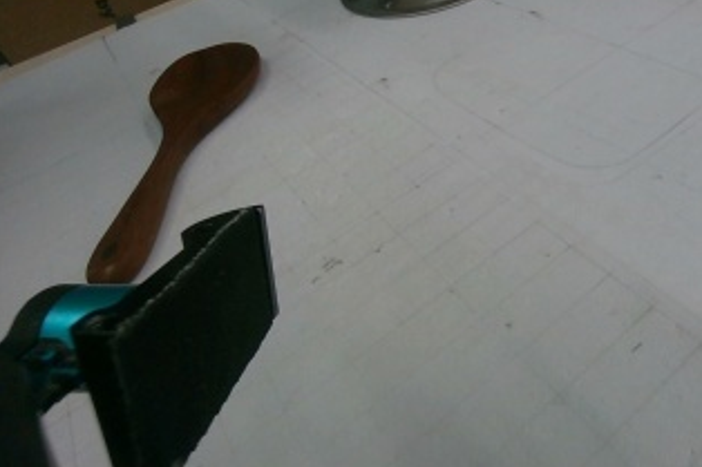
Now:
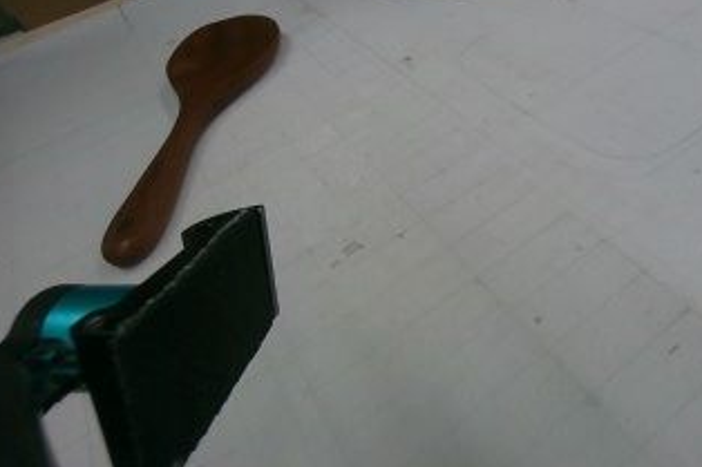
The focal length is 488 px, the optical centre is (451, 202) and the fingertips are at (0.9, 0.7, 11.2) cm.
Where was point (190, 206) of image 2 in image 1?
[174, 230]
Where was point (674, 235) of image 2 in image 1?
[637, 239]
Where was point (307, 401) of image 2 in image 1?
[288, 412]
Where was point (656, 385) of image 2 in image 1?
[620, 382]
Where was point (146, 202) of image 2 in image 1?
[130, 227]
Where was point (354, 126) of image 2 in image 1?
[333, 146]
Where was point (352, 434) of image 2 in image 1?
[332, 442]
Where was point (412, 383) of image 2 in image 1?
[389, 390]
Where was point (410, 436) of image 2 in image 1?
[387, 441]
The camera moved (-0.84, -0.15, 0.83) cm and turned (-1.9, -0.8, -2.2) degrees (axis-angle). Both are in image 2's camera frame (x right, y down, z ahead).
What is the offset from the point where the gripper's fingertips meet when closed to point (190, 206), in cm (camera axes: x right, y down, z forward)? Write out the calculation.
Same point in image 1: (174, 230)
Lens distortion: small
With the camera's turn undone = (174, 230) rotated by (1.9, 0.8, 2.2) degrees = (183, 203)
Shift in x = 183 - 190 = -7 px, too small to triangulate
Depth ≈ 24.2 cm
Right of the camera = (x - centre x) × depth / focal length = (190 - 451) × 24.2 / 488 = -12.9 cm
Down from the camera = (y - centre y) × depth / focal length = (206 - 202) × 24.2 / 488 = 0.2 cm
From the fingertips = (right, down, depth) - fingertips = (-12.9, 0.2, 24.2) - (0.9, 0.7, 11.2) = (-13.8, -0.5, 13.0) cm
Between the fingers? no
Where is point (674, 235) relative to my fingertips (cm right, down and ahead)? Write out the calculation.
Same point in image 1: (637, 239)
Lens distortion: small
With the camera's turn undone = (637, 239) rotated by (1.9, 0.8, 2.2) degrees = (643, 230)
Shift in x = 643 - 674 = -31 px
Pixels from centre = 643 - 451 = 192 px
Depth = (focal length × move right - pixels from centre × move ahead) / shift = (488 × (-0.84) - 192 × 0.83) / (-31) = (-409.92 - 159.36) / (-31) = -569.28 / (-31) = 18.4 cm
Right of the camera = (x - centre x) × depth / focal length = (674 - 451) × 18.4 / 488 = 8.4 cm
Down from the camera = (y - centre y) × depth / focal length = (235 - 202) × 18.4 / 488 = 1.2 cm
From the fingertips = (right, down, depth) - fingertips = (8.4, 1.2, 18.4) - (0.9, 0.7, 11.2) = (7.5, 0.5, 7.2) cm
Between the fingers? no
